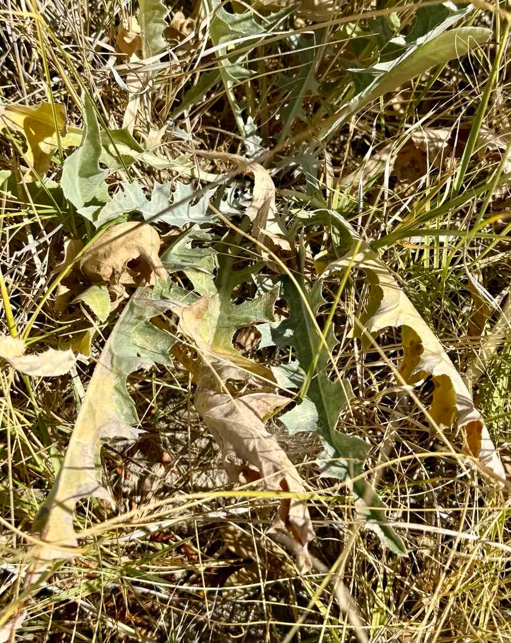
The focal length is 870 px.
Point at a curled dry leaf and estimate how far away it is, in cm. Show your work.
Pixel: (99, 424)
Endpoints: (35, 581), (153, 292)
Size in pixels = sqrt((153 - 35)^2 + (581 - 292)^2) = 312 px
True size ≈ 13.3 cm
Depth = focal length * true size / size in pixels = 870 * 13.3 / 312 = 37.1 cm
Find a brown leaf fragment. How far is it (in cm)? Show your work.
Pixel: (241, 415)
Endpoints: (189, 305), (307, 568)
Size in pixels = sqrt((307 - 189)^2 + (568 - 305)^2) = 288 px
True size ≈ 12.7 cm
Depth = focal length * true size / size in pixels = 870 * 12.7 / 288 = 38.4 cm
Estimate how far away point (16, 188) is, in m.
0.441
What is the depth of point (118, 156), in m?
0.421
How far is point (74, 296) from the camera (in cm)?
43.2
